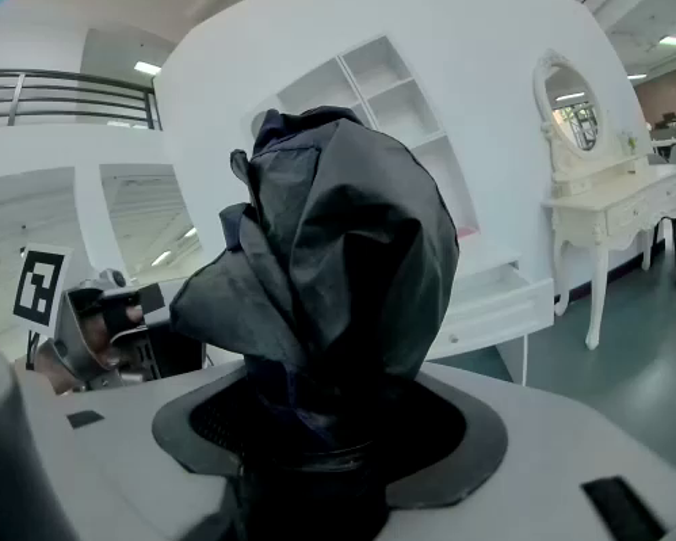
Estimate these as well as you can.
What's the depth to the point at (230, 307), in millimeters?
about 72 millimeters
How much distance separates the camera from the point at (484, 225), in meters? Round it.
about 0.89 meters
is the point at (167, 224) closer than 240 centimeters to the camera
no
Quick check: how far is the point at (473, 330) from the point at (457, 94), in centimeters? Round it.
about 125 centimeters
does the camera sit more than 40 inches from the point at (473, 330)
no
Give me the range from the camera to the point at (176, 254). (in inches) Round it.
about 164 inches
